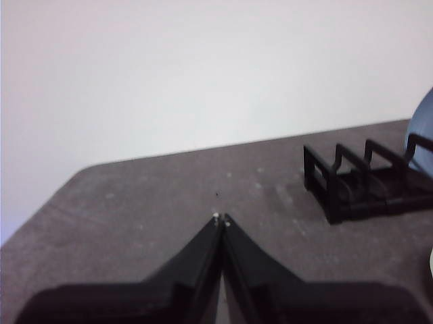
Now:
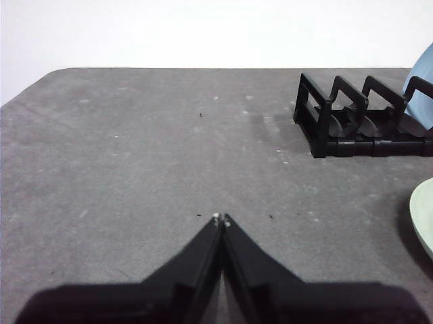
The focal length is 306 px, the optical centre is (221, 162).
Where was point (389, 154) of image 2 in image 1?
[405, 212]
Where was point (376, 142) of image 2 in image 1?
[388, 201]
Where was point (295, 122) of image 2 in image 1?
[307, 190]
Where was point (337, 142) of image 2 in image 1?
[350, 207]
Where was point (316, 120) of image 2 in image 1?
[325, 188]
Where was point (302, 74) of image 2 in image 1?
[304, 146]
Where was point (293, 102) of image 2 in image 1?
[302, 170]
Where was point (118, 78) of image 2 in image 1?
[139, 169]
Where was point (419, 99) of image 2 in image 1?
[423, 153]
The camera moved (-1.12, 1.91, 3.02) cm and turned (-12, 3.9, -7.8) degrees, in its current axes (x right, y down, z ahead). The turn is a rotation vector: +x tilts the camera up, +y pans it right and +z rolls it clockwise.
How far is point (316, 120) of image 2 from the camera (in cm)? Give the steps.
Match in image 1: (325, 188)
Lens distortion: small
Corrected for the turn = (325, 188) rotated by (12, -3.9, 7.8) degrees = (302, 136)
Disparity in y = 136 − 120 = 16 px
Pixels from centre = 136 − 162 = -26 px
Depth = (focal length × move down − pixels from centre × move ahead) ÷ disparity = (306 × 1.91 − (-26) × 3.02) ÷ 16 = (584.46 − (-78.52)) ÷ 16 = 662.98 ÷ 16 = 41.4 cm
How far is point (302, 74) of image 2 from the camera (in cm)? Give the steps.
Match in image 1: (304, 146)
Lens distortion: small
Corrected for the turn = (304, 146) rotated by (12, -3.9, 7.8) degrees = (290, 91)
Disparity in y = 91 − 74 = 17 px
Pixels from centre = 91 − 162 = -71 px
Depth = (focal length × move down − pixels from centre × move ahead) ÷ disparity = (306 × 1.91 − (-71) × 3.02) ÷ 17 = (584.46 − (-214.42)) ÷ 17 = 798.88 ÷ 17 = 47.0 cm
